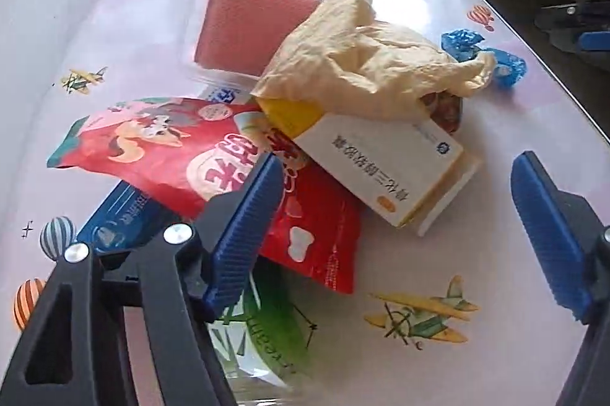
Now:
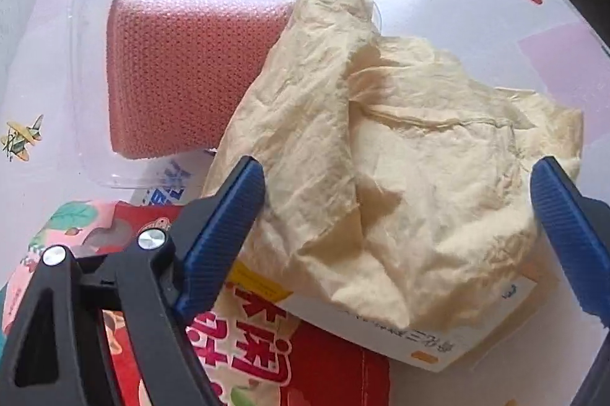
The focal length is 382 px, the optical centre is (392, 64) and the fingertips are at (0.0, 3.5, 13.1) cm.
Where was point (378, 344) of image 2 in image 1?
[354, 184]
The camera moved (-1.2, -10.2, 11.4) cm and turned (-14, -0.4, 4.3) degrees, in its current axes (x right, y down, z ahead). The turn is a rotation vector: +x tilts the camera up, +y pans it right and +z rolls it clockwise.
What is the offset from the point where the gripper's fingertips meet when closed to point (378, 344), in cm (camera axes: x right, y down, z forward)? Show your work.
In image 1: (354, 184)
Lens distortion: too large to triangulate
Estimated depth ~ 12.5 cm
Right of the camera ~ -0.6 cm
Down from the camera ~ 11.4 cm
From the fingertips = (right, down, depth) - fingertips = (-0.6, 11.4, 12.5) - (0.0, 3.5, 13.1) = (-0.6, 7.9, -0.6) cm
Would closing now pinch that exact spot? no
